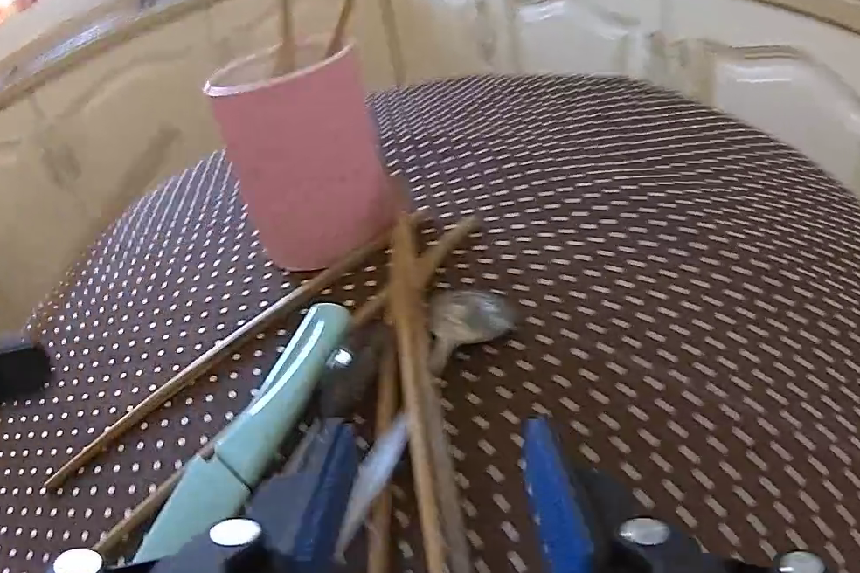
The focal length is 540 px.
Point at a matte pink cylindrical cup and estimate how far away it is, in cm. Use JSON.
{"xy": [308, 157], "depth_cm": 26.0}
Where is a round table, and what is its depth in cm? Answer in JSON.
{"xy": [742, 324], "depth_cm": 22.3}
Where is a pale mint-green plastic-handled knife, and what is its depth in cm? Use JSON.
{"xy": [272, 410], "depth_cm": 21.4}
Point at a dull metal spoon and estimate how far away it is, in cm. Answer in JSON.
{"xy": [470, 315], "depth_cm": 24.5}
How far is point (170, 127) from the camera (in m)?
1.08
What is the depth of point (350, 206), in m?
0.29
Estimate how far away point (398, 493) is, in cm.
19.2
